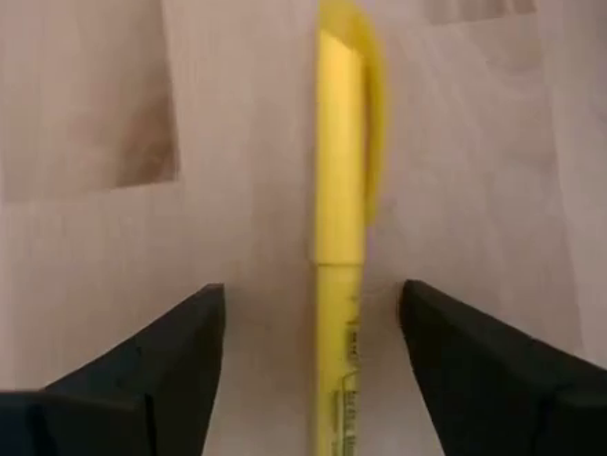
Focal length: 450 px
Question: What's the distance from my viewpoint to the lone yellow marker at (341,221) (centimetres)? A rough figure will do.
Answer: 10 cm

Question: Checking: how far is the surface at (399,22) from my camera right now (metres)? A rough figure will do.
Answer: 0.11 m

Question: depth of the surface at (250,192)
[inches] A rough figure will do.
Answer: 4 in

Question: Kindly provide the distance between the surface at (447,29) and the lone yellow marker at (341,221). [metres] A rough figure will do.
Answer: 0.05 m

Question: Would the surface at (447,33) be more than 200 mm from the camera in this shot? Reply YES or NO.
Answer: NO

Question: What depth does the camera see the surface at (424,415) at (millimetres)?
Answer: 109 mm

